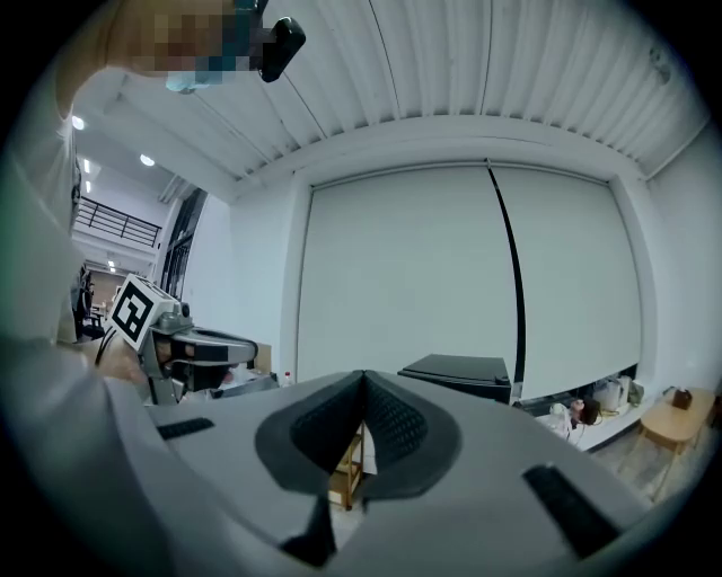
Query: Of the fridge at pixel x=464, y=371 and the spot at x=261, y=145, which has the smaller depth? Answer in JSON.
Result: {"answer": "fridge at pixel x=464, y=371"}
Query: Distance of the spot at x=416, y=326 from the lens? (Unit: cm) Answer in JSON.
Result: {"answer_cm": 116.8}
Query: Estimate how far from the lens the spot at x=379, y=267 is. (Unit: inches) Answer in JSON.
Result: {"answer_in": 51.6}
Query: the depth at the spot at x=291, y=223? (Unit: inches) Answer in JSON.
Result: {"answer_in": 55.5}
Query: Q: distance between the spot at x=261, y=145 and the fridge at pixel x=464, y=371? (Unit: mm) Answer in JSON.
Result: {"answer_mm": 2506}
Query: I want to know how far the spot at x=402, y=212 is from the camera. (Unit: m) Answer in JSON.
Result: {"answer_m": 1.336}
